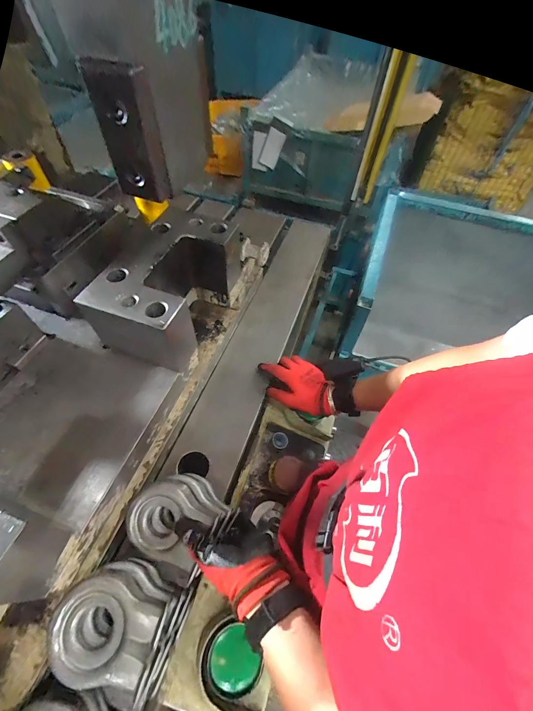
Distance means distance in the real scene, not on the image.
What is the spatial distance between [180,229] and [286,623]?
52.9 centimetres

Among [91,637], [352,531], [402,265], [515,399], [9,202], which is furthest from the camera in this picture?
[402,265]

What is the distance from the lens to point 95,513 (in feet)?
1.154

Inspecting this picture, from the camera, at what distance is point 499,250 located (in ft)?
3.503

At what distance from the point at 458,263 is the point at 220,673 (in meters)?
1.335

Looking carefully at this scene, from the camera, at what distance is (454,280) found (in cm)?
124.1

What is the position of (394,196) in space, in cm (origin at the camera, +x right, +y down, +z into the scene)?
(44.7, -55.7, 107.3)

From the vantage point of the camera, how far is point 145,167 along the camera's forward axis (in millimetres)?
278

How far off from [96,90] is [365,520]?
1.297 ft

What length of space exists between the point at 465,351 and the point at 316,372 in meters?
0.251

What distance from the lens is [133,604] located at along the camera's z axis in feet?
1.141

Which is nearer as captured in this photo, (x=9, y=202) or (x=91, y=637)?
(x=91, y=637)

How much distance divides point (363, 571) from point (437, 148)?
230.5 centimetres

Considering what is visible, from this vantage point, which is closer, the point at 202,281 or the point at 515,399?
the point at 515,399

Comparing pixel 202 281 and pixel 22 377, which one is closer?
pixel 22 377

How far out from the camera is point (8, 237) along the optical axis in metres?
0.419

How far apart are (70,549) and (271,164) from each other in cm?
175.6

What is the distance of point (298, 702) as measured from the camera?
0.834ft

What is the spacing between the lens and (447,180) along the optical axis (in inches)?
81.40

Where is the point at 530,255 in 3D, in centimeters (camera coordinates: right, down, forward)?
(90.9, -34.6, 105.8)

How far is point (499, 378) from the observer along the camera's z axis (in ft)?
0.721

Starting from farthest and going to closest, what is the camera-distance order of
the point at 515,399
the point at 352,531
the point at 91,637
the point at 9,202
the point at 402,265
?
the point at 402,265, the point at 9,202, the point at 91,637, the point at 352,531, the point at 515,399

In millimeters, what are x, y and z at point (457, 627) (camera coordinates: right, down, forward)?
(94, 133, 151)
